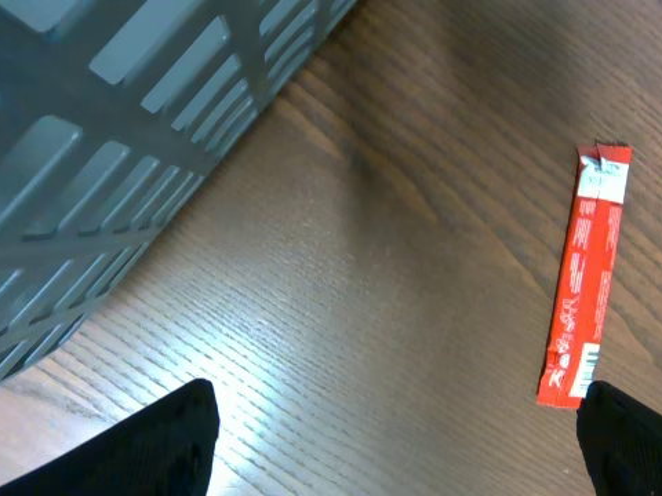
Judging from the image, the red stick packet at (604, 159) is about 15.6 centimetres long.
Side to side, the width of the red stick packet at (604, 159) is about 2.9 centimetres.
